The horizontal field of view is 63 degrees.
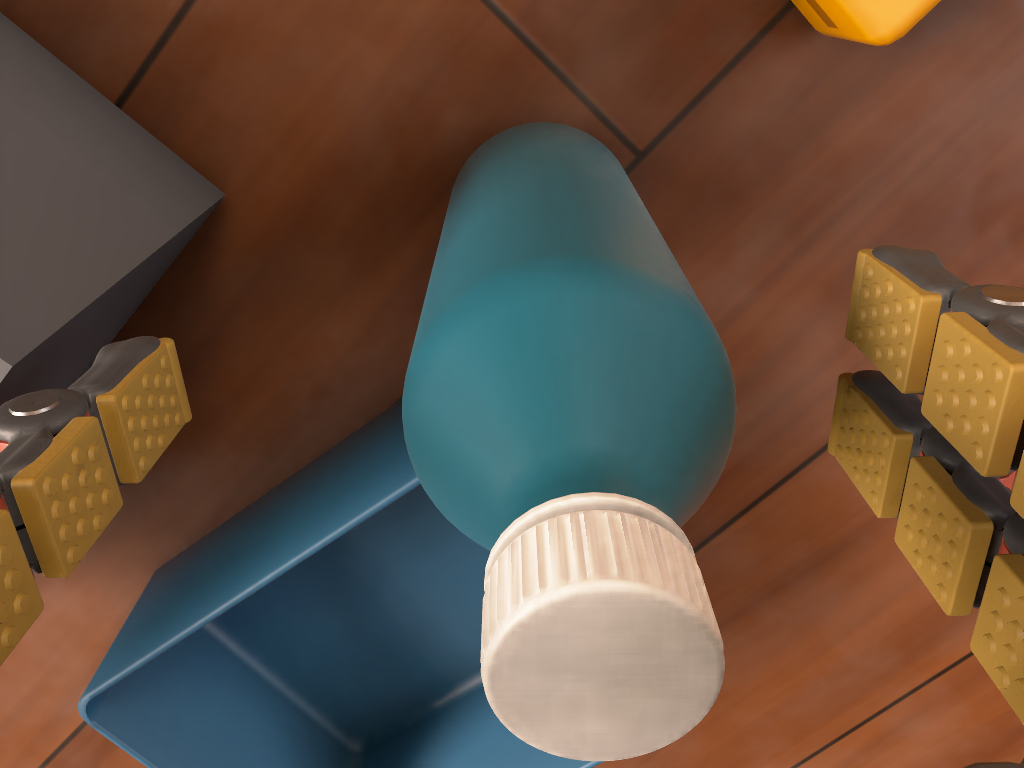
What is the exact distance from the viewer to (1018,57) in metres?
0.252

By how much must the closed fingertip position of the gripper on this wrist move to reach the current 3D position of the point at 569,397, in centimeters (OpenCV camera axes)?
(0.9, 0.6, -4.9)

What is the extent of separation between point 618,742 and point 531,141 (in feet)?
0.557

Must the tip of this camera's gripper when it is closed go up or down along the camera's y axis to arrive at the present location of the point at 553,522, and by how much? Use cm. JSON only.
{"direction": "down", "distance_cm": 2.1}

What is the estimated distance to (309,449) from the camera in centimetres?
31.3

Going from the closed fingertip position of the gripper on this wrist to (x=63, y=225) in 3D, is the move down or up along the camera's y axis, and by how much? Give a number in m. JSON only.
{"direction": "up", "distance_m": 0.033}

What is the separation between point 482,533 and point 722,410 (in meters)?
0.044

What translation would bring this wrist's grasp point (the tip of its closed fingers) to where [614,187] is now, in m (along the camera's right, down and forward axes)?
(0.024, -0.042, 0.025)

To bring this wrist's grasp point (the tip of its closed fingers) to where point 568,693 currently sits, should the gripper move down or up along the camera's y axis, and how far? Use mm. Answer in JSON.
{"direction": "down", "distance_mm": 39}

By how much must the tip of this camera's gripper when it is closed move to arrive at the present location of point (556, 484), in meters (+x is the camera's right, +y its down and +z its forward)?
(0.006, 0.018, -0.057)

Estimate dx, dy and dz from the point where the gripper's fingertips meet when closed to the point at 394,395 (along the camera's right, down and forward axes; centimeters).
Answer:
(-4.2, 0.8, 13.4)

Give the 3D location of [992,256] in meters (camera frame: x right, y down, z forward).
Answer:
(0.162, -0.043, 0.280)

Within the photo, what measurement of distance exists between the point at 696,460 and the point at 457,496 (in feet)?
0.124

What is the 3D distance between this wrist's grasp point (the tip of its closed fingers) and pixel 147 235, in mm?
113

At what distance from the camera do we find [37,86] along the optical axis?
231mm

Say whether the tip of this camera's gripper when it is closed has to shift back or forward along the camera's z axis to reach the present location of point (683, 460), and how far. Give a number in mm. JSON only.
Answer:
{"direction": "back", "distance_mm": 44}

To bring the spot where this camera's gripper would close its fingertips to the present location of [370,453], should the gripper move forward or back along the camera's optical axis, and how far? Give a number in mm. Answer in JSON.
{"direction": "forward", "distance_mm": 106}

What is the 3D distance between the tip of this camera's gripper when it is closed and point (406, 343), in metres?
0.131

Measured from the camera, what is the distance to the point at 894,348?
144 millimetres

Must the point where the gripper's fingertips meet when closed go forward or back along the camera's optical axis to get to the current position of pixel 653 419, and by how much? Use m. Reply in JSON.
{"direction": "back", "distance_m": 0.047}
